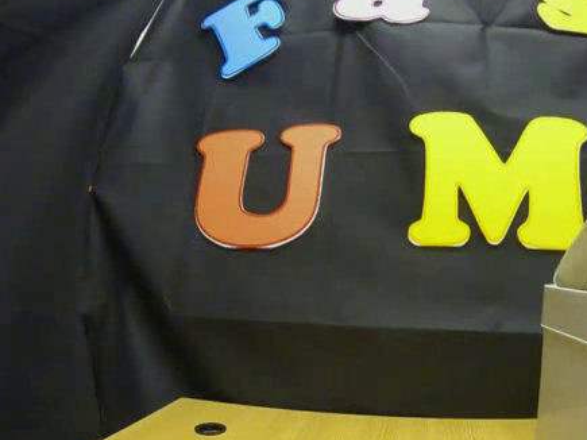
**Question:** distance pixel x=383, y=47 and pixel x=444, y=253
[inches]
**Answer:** roughly 21.1 inches

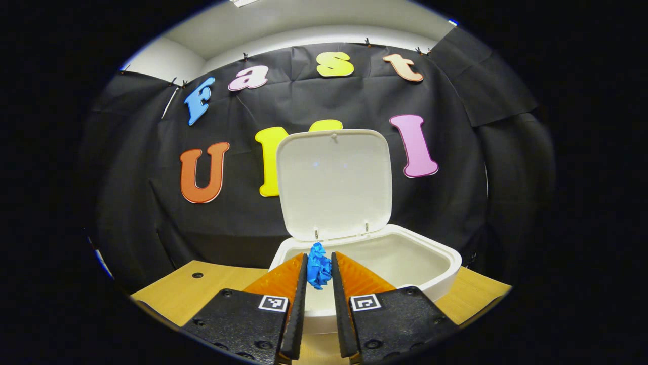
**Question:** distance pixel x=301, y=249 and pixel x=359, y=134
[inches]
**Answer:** roughly 9.1 inches

